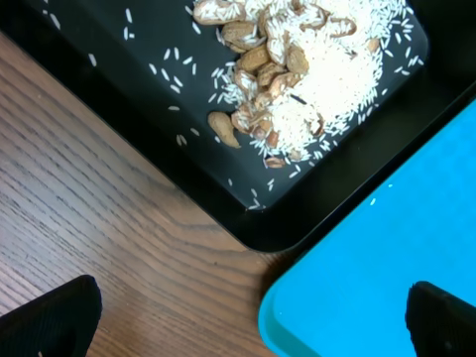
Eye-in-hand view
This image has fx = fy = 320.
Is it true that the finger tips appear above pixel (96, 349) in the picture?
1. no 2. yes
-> 2. yes
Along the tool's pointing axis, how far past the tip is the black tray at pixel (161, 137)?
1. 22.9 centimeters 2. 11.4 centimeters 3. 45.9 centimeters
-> 2. 11.4 centimeters
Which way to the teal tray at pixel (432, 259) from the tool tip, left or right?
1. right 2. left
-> 1. right
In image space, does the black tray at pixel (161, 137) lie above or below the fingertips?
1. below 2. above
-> 2. above
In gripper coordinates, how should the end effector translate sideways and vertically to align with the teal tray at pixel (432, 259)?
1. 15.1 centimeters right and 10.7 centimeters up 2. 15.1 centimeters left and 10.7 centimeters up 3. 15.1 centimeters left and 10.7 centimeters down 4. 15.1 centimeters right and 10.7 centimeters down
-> 4. 15.1 centimeters right and 10.7 centimeters down
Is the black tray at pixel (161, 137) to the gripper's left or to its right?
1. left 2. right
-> 1. left
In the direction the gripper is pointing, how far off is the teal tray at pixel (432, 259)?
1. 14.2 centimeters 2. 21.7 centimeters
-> 1. 14.2 centimeters
